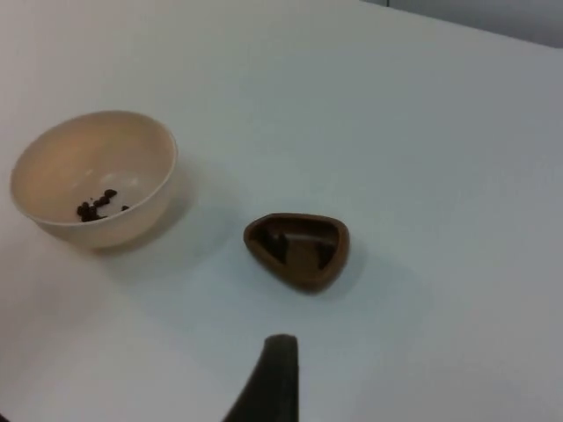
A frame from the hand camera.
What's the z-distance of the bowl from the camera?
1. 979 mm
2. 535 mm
2

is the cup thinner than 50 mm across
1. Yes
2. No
2

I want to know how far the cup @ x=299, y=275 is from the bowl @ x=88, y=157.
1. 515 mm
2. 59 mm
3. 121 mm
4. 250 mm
4

